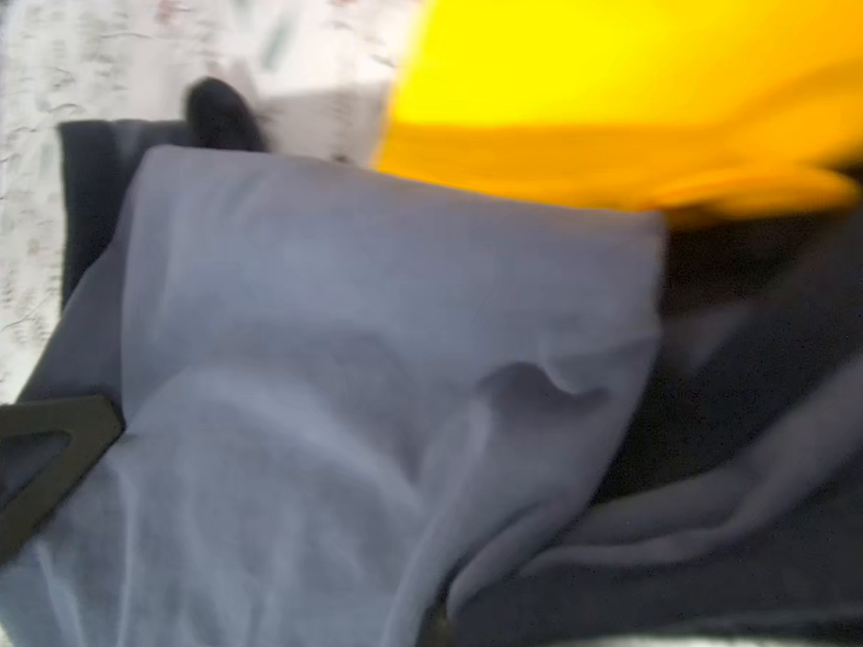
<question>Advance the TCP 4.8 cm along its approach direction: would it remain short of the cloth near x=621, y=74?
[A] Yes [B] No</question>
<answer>[A]</answer>
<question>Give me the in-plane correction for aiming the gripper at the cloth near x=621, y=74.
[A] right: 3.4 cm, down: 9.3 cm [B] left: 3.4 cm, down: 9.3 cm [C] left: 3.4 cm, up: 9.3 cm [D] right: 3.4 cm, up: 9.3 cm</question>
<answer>[D]</answer>
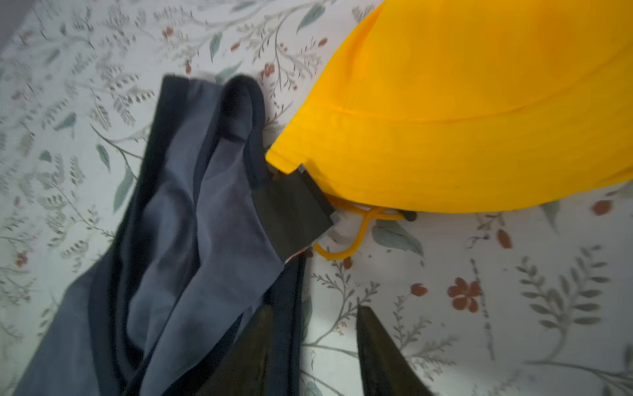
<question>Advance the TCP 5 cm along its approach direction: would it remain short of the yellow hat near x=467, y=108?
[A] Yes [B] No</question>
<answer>[A]</answer>
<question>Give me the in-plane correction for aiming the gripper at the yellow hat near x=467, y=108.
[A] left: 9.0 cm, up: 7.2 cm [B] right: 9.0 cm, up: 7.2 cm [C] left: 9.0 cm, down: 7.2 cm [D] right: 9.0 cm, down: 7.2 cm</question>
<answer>[B]</answer>
